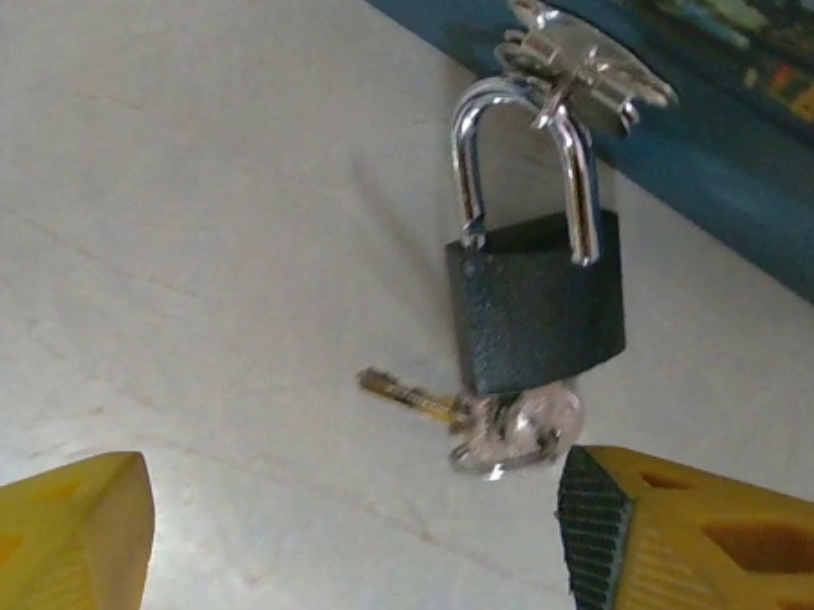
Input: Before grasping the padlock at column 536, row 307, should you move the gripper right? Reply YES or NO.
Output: YES
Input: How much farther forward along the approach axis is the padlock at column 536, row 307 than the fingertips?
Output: about 0.037 meters
